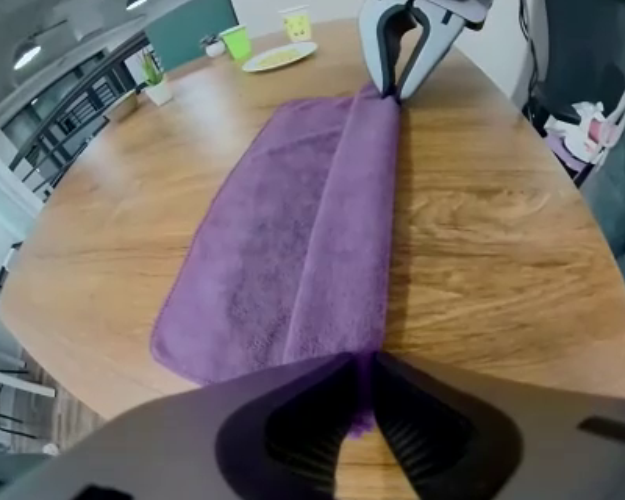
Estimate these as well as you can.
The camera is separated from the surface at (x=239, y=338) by 5.3 inches.
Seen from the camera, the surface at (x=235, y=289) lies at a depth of 6.0 inches.
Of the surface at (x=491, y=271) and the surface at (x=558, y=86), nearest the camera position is the surface at (x=491, y=271).
